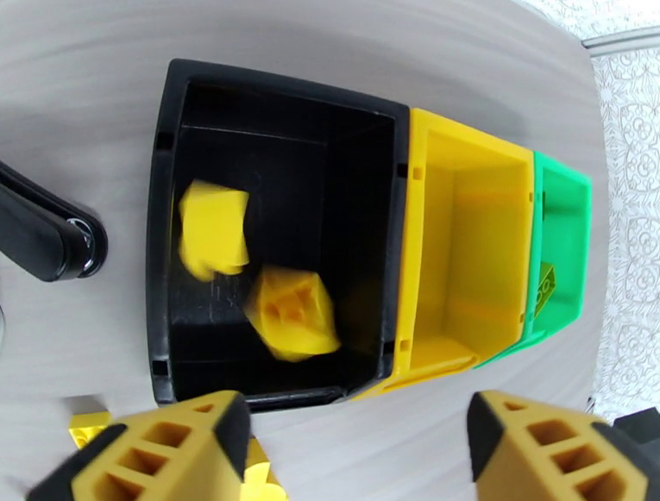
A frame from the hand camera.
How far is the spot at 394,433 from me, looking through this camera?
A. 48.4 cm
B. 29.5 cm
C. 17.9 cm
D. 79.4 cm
B

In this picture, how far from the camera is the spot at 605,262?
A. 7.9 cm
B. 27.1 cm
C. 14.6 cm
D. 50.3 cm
D

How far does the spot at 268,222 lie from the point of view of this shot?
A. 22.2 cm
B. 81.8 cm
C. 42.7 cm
A

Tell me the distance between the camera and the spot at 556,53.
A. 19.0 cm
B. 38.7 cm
B

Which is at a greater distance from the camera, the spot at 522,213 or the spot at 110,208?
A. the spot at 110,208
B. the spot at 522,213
B

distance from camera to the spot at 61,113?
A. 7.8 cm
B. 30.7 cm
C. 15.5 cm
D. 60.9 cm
C

